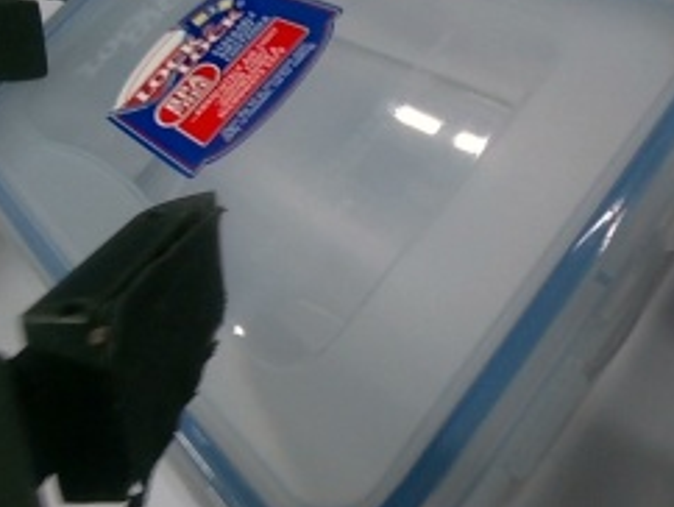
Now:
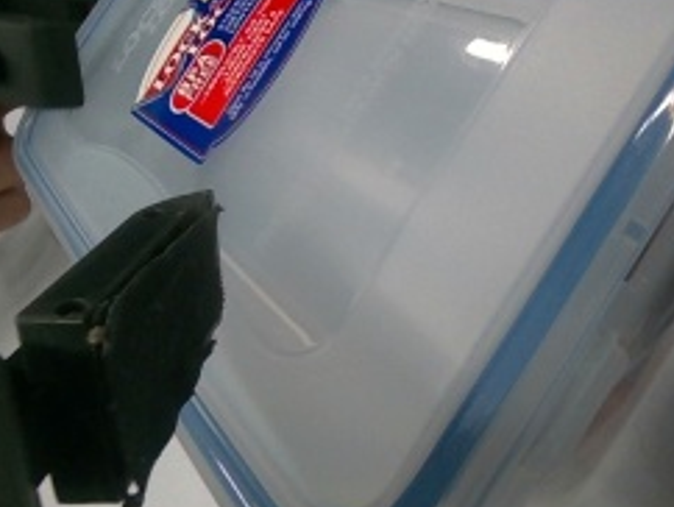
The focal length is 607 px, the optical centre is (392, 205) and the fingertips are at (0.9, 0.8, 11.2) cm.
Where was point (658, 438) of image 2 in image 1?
[574, 465]
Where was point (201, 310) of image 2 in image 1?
[204, 311]
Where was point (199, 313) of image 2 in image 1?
[201, 314]
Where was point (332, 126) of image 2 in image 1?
[332, 164]
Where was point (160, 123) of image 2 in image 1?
[143, 134]
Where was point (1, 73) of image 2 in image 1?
out of view
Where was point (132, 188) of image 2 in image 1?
[107, 195]
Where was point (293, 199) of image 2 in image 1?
[291, 224]
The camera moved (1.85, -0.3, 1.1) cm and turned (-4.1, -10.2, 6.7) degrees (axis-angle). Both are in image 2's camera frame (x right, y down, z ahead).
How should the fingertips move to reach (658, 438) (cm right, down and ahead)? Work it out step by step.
In image 1: (574, 465)
Lens distortion: small
Corrected for the turn = (574, 465) rotated by (4.1, 10.2, -6.7) degrees = (722, 402)
Parallax in x = 722 - 658 = 64 px
Pixels from centre = 722 - 392 = 330 px
Depth = (focal length * move right - pixels from centre * move ahead) / parallax = (607 * 1.85 - 330 * 1.1) / 64 = (1122.95 - 363) / 64 = 759.95 / 64 = 11.9 cm
Right of the camera = (x - centre x) * depth / focal length = (658 - 392) * 11.9 / 607 = 5.2 cm
Down from the camera = (y - centre y) * depth / focal length = (438 - 205) * 11.9 / 607 = 4.6 cm
From the fingertips = (right, down, depth) - fingertips = (5.2, 4.6, 11.9) - (0.9, 0.8, 11.2) = (4.3, 3.8, 0.7) cm
Would closing now pinch that exact spot? no
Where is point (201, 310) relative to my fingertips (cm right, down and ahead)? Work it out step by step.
In image 1: (204, 311)
Lens distortion: small
Corrected for the turn = (204, 311) rotated by (4.1, 10.2, -6.7) degrees = (329, 278)
Parallax in x = 329 - 201 = 128 px
Pixels from centre = 329 - 392 = -63 px
Depth = (focal length * move right - pixels from centre * move ahead) / parallax = (607 * 1.85 - (-63) * 1.1) / 128 = (1122.95 - (-69.3)) / 128 = 1192.25 / 128 = 9.3 cm
Right of the camera = (x - centre x) * depth / focal length = (201 - 392) * 9.3 / 607 = -2.9 cm
Down from the camera = (y - centre y) * depth / focal length = (310 - 205) * 9.3 / 607 = 1.6 cm
From the fingertips = (right, down, depth) - fingertips = (-2.9, 1.6, 9.3) - (0.9, 0.8, 11.2) = (-3.8, 0.8, -1.9) cm
Would closing now pinch that exact spot? maybe
